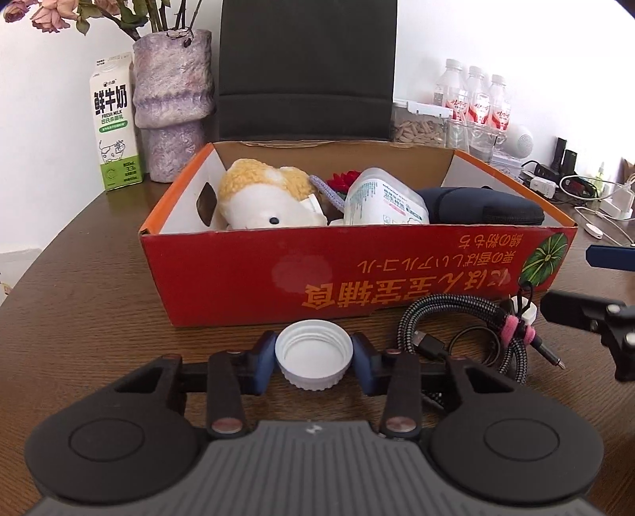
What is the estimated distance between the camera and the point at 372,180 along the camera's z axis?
20.8cm

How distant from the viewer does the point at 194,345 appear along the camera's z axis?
0.168m

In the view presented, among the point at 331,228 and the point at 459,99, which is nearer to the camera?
the point at 331,228

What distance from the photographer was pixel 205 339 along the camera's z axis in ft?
0.567

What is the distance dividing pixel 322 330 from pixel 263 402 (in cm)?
5.0

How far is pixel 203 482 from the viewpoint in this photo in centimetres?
4.0

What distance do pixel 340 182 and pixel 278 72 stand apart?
20.6cm

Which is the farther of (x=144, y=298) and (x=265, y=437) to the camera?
(x=144, y=298)

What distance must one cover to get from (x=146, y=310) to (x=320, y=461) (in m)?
0.189

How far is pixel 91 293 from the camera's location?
0.656ft

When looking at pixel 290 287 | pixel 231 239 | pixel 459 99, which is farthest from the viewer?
pixel 459 99

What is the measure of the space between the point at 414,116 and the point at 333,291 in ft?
1.216

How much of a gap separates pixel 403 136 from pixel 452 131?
87 mm

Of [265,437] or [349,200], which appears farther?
[349,200]

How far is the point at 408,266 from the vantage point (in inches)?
6.65

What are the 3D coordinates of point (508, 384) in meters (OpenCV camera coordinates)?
(0.057, 0.035, 0.069)

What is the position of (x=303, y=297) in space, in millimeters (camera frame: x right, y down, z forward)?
(-7, 19, 173)

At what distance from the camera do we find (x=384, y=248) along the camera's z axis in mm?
158

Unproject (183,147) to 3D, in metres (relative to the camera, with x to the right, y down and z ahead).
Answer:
(-0.199, -0.180, 0.393)

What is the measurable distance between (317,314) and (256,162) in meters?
0.144

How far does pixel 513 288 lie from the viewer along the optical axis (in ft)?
0.671

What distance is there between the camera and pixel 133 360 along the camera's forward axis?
6.04 inches

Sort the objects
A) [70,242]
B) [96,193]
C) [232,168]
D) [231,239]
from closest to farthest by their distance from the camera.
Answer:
[231,239] → [232,168] → [70,242] → [96,193]
